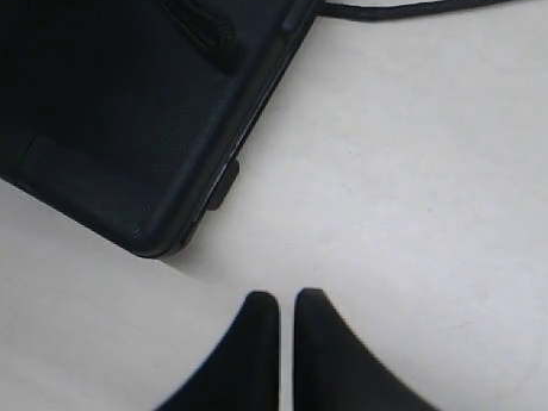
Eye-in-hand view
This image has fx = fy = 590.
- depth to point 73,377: 0.313m
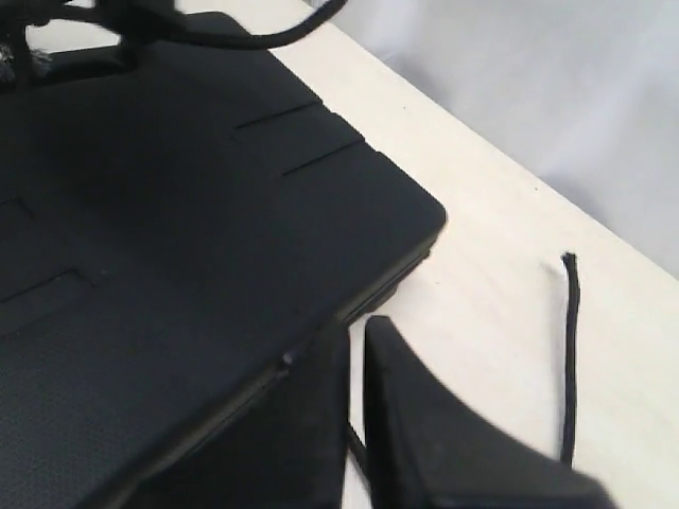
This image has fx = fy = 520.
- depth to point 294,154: 0.284m
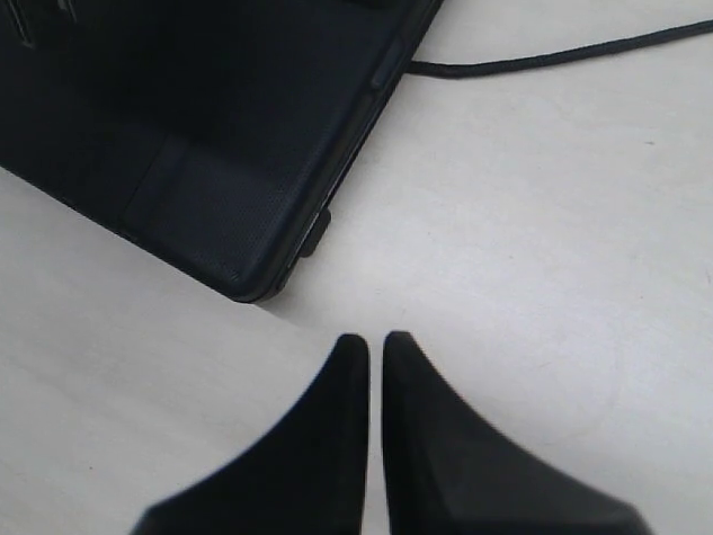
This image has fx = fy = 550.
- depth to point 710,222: 0.292m
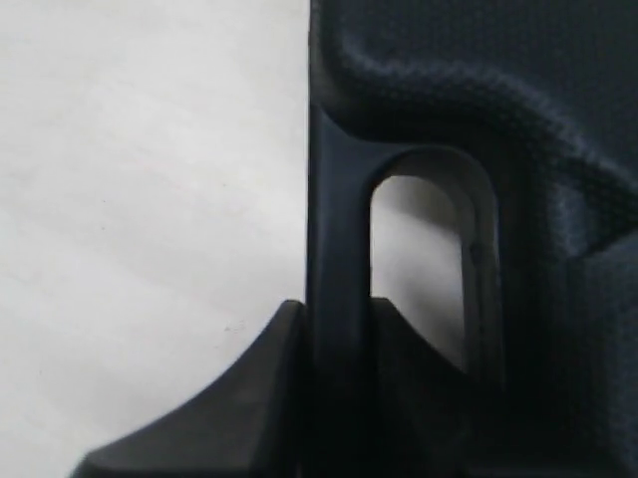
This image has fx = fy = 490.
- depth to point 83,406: 0.192m
